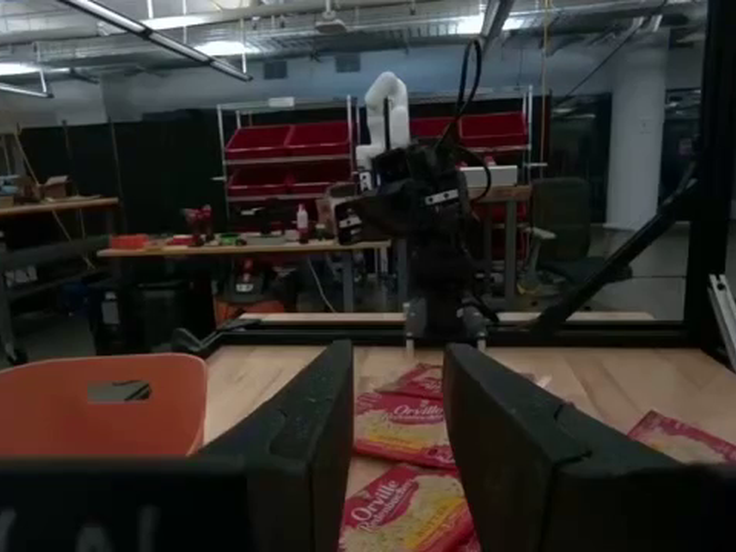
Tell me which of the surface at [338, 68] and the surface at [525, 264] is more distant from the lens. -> The surface at [338, 68] is more distant.
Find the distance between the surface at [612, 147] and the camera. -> The depth is 482 cm.
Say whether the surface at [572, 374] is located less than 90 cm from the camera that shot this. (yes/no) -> Yes
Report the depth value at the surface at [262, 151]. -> 417 cm or so.
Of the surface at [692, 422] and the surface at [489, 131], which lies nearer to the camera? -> The surface at [692, 422] is the nearer one.
